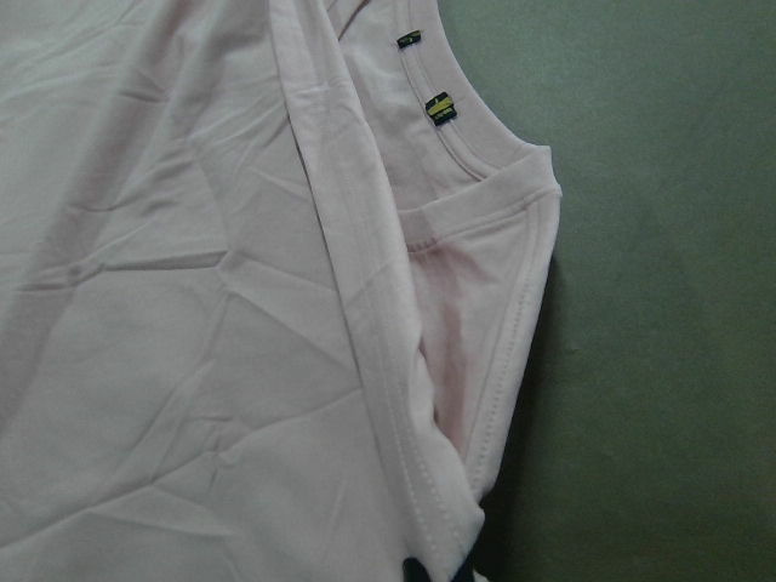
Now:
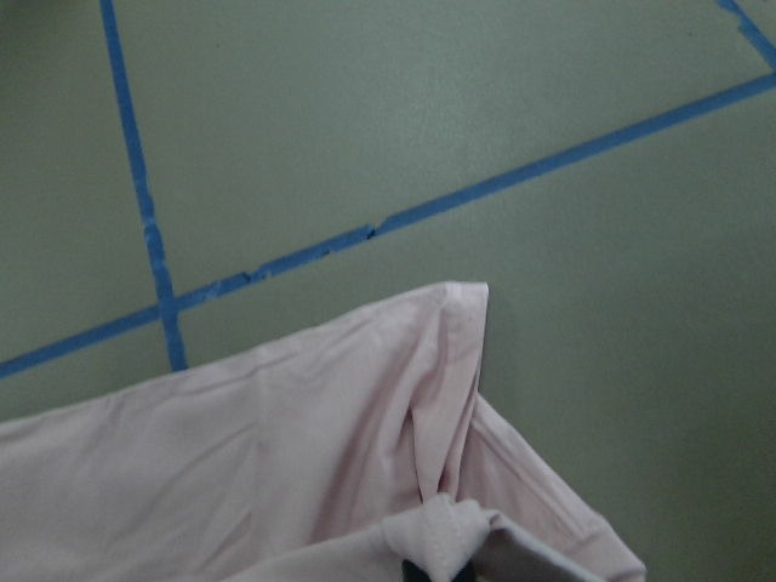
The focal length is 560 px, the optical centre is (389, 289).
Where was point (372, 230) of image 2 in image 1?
out of view
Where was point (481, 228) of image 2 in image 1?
out of view
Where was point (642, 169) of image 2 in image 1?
out of view
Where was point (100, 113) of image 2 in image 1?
out of view
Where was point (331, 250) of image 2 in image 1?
out of view
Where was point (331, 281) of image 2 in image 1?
out of view
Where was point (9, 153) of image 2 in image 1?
out of view
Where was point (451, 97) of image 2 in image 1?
out of view
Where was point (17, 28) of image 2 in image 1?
out of view
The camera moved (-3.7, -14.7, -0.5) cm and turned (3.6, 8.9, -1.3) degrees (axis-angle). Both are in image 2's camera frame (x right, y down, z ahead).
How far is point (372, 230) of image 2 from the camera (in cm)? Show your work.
In image 1: out of view, so can't triangulate
Estimated depth ≈ 33.0 cm
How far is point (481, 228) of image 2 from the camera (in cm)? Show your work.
In image 1: out of view, so can't triangulate
Estimated depth ≈ 32.2 cm
